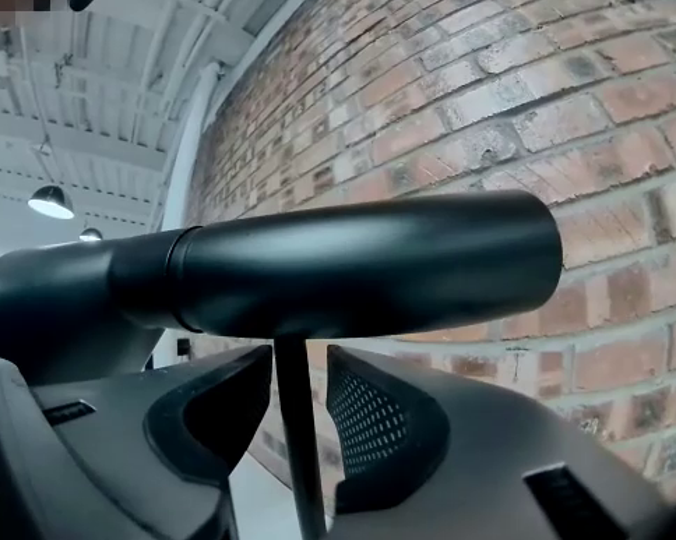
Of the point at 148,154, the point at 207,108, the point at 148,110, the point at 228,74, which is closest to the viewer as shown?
the point at 207,108

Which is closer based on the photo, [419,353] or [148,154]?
[419,353]

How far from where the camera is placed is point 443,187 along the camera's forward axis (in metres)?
0.250

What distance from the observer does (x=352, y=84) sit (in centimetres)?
34.3

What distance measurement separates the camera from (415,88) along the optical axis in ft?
0.866

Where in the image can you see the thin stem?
(299, 444)

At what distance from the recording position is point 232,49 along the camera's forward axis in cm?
83.7

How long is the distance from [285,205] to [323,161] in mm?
136

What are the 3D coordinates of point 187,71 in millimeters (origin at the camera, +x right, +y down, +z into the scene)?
(-984, -1352, 830)

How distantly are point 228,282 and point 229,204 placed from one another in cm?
73.3

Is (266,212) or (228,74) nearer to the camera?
(266,212)

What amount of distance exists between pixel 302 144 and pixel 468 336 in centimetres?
47.9

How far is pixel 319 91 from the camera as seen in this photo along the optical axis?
1.329 ft

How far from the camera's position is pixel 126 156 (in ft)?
5.256

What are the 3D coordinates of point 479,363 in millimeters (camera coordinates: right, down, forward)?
(160, 107, 216)

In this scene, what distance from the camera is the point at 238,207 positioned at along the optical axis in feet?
2.054

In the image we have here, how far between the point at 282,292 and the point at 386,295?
3.9cm

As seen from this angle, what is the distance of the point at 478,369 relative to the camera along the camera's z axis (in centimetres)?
21.6
